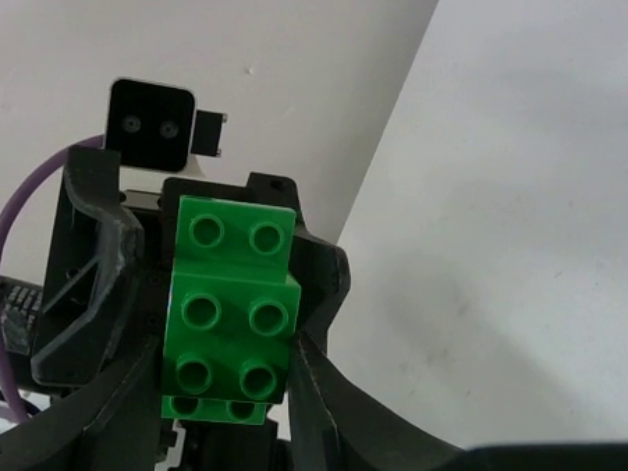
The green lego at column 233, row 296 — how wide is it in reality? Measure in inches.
1.3 in
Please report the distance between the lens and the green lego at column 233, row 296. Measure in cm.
14.0 cm
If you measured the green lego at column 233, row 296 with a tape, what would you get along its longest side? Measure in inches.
2.3 in
